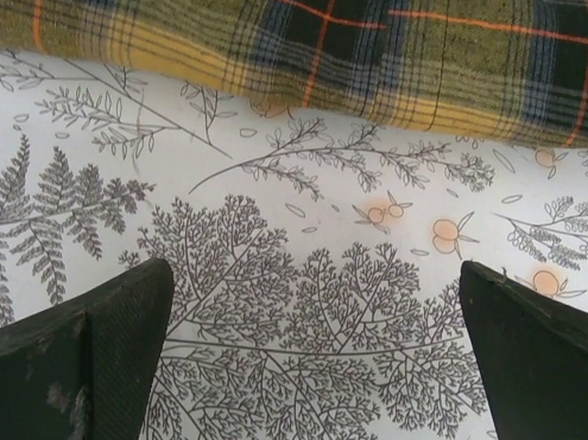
point (141, 365)/the table at pixel (291, 198) closer to camera:
point (141, 365)
point (120, 233)/point (482, 173) closer to camera:
point (120, 233)
point (168, 406)/the plaid cloth at pixel (326, 21) closer to camera:
point (168, 406)
distance camera to point (358, 158) (cm):
20
d(point (358, 158), the plaid cloth at pixel (326, 21)) (cm):
6
